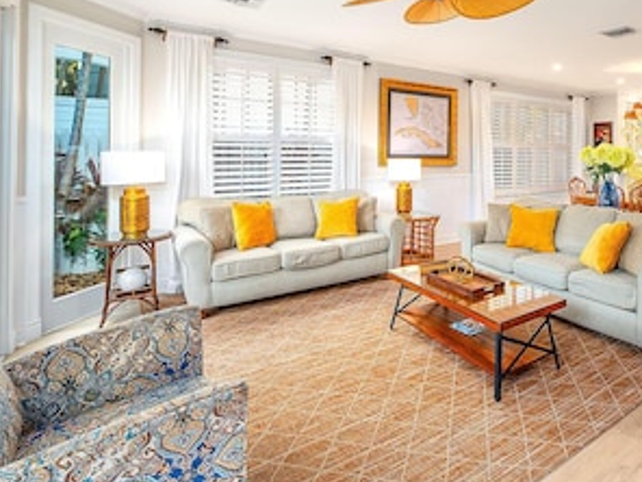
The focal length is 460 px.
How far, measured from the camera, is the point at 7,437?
5.55 ft

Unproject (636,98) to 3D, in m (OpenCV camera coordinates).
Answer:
(5.86, -2.59, 6.97)

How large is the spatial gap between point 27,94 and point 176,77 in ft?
4.06

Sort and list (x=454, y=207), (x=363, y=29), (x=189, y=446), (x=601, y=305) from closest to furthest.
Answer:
(x=189, y=446) < (x=601, y=305) < (x=363, y=29) < (x=454, y=207)

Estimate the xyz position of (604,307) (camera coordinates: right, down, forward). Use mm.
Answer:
(1908, 458, 2801)

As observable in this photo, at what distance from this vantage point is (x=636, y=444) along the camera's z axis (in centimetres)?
197

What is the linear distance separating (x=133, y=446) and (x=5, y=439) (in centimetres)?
43

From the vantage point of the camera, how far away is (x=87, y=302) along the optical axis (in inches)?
177

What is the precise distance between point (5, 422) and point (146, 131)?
3383 millimetres

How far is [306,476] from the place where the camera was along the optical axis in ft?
7.14

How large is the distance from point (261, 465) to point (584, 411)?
1.55 meters

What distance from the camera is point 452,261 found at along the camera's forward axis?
3.50 meters

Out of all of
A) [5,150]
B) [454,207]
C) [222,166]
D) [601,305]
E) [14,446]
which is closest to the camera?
[14,446]

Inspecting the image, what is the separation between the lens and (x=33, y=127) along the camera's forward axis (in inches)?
146

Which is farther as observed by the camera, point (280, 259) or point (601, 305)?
point (280, 259)

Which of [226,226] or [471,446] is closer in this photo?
[471,446]

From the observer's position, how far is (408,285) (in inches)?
128

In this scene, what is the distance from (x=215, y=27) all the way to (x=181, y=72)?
1.88 feet

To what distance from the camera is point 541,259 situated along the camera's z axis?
337 cm

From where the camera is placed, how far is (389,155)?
5.74 m

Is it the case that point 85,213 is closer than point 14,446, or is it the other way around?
point 14,446

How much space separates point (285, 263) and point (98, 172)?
168 centimetres

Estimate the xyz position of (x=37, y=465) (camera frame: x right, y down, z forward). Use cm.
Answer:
(-59, 48, 138)
